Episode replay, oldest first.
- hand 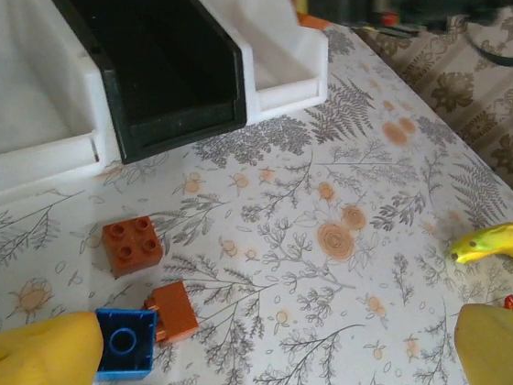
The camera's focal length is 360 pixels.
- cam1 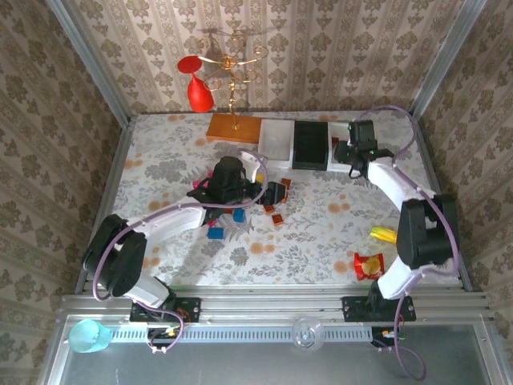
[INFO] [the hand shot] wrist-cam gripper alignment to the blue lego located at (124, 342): 8.0 cm to the left and 8.2 cm down.
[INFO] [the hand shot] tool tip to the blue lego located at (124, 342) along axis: 6.7 cm.
